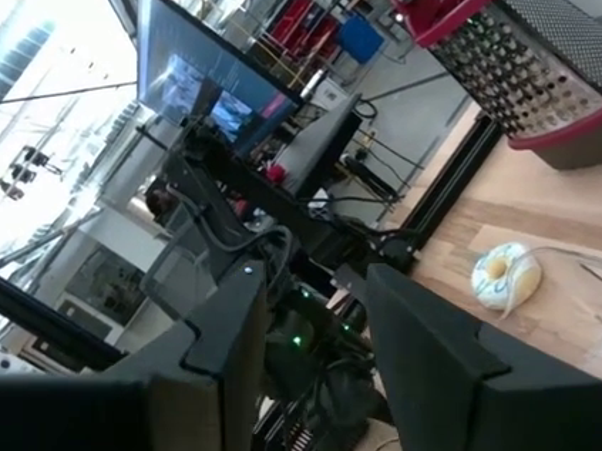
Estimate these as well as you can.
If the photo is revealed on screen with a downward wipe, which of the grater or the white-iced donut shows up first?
the grater
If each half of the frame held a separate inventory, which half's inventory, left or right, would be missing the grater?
left
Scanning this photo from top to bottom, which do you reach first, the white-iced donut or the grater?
the grater
